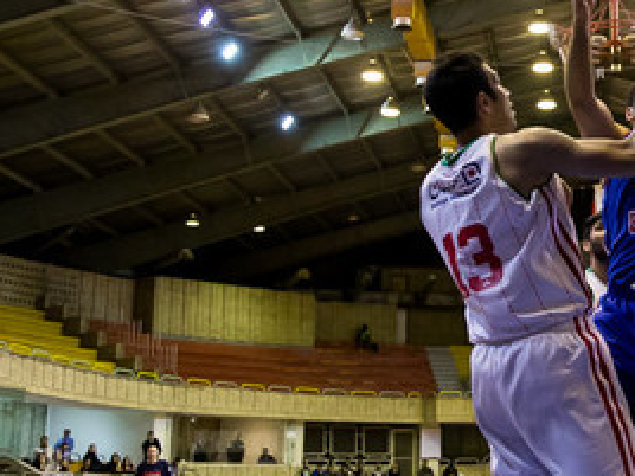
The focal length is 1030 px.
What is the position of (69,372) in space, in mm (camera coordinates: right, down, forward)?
(-5678, 3163, 24562)

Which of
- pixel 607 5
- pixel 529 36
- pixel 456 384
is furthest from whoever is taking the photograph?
pixel 456 384

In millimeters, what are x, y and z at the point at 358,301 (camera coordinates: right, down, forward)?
(1451, 2216, 35514)

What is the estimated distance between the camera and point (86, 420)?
2943cm

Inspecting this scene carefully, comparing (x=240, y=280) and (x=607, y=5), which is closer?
(x=607, y=5)

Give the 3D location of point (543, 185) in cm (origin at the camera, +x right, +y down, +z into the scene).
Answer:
(68, -16, 303)

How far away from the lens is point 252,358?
32110mm

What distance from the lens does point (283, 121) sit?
23.3 metres

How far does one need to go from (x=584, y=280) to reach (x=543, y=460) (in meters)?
0.56

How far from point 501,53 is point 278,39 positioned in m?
5.50

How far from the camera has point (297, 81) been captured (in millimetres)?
22535

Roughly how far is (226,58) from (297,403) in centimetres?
1362

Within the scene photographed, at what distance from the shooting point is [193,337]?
31.8 metres

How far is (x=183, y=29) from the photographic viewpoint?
63.8ft

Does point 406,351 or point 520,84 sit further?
point 406,351

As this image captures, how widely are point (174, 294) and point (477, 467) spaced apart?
11198 mm

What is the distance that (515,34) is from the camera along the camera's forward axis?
22029 mm

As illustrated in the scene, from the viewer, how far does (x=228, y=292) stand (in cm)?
3287

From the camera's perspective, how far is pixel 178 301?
104 feet

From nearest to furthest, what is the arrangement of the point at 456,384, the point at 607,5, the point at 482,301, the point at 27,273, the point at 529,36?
the point at 482,301 < the point at 607,5 < the point at 529,36 < the point at 27,273 < the point at 456,384

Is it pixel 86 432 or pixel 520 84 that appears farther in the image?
pixel 86 432

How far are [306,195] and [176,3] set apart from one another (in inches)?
414

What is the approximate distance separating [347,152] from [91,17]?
9.89 m
